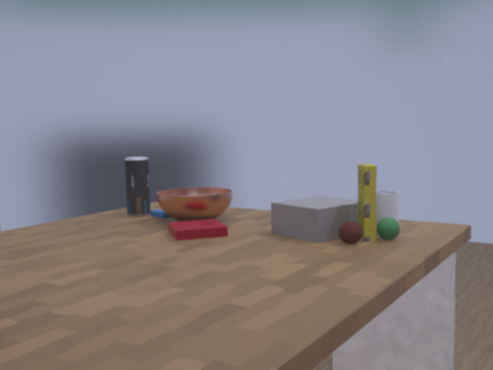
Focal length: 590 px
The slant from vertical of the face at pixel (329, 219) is 0°.
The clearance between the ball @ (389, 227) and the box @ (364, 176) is 0.4 centimetres.
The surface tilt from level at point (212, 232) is 90°.
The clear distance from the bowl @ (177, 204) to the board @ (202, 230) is 2.6 centimetres.
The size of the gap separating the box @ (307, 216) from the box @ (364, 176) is 0.9 centimetres.
